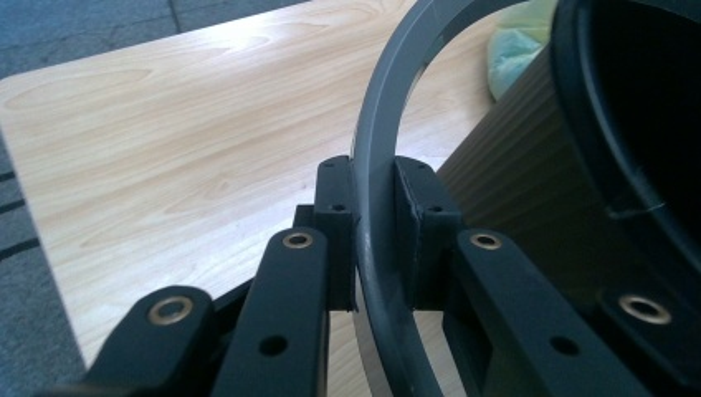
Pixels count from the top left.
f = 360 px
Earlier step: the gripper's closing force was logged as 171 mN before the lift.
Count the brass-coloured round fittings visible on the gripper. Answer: Four
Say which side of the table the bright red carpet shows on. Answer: The carpet isn't red but blue-grey, and it shows at the left and top-left of the table.
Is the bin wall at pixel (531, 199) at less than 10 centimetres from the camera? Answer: No
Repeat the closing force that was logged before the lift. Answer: 171 mN
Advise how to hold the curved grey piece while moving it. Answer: Grip firmly, without bending it
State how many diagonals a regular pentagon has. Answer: A regular pentagon has five diagonals.
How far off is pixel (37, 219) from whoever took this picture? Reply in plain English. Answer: The camera depth at pixel (37, 219) is 32.9 centimetres.
